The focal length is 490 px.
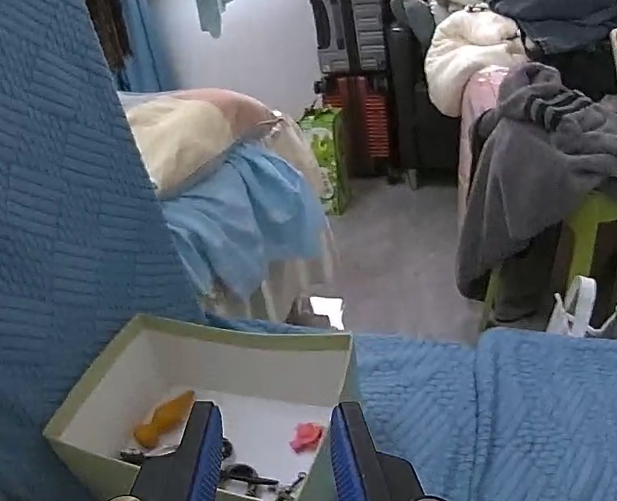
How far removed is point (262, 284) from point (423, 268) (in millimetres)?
668

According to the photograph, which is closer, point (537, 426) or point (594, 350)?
point (537, 426)

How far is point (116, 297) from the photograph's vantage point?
1.613 ft

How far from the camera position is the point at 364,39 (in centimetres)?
164.8

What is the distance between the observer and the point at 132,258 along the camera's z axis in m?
0.519

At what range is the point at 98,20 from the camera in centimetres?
160.0

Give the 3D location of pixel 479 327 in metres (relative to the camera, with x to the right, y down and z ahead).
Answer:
(0.425, 0.184, 1.156)

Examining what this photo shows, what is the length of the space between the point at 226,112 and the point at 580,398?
649 mm

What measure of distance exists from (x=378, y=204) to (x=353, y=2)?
740 mm

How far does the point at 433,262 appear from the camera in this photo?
142.6 centimetres

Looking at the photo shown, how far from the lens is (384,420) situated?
473mm

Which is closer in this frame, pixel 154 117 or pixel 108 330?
pixel 108 330

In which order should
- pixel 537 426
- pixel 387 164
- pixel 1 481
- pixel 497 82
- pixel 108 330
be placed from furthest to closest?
pixel 387 164
pixel 497 82
pixel 108 330
pixel 537 426
pixel 1 481

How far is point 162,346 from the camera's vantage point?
514 mm

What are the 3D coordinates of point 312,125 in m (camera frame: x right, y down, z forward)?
(0.016, -0.413, 1.585)

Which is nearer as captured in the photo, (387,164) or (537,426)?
(537,426)

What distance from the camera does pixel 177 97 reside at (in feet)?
2.508

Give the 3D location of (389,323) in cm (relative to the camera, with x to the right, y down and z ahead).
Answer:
(20.8, 18.4, 123.3)

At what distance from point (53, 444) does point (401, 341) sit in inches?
15.62

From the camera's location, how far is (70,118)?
0.438m

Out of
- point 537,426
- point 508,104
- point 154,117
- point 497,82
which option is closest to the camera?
point 537,426

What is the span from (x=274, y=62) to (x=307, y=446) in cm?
223.4

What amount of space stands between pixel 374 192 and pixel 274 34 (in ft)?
3.413
